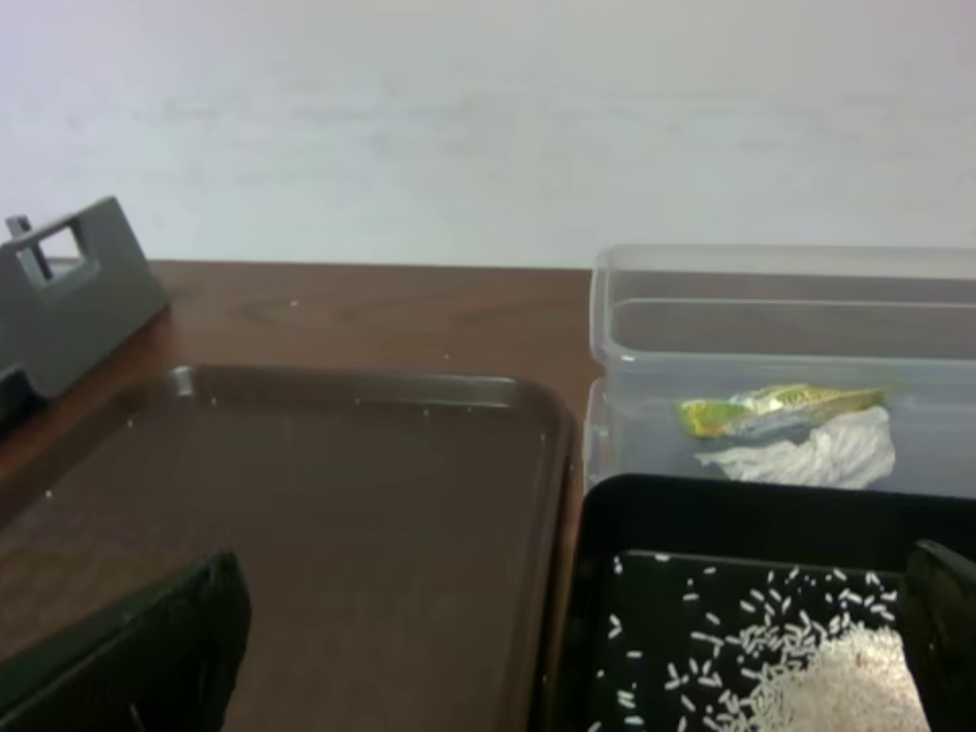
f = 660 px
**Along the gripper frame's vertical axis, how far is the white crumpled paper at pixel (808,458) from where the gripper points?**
110 millimetres down.

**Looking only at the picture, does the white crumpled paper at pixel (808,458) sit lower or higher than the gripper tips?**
Higher.

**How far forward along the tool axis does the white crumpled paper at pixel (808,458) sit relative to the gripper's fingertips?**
211 millimetres.

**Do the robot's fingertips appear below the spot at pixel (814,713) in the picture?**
No.

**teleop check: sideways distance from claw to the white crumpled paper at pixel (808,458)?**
124 millimetres right.

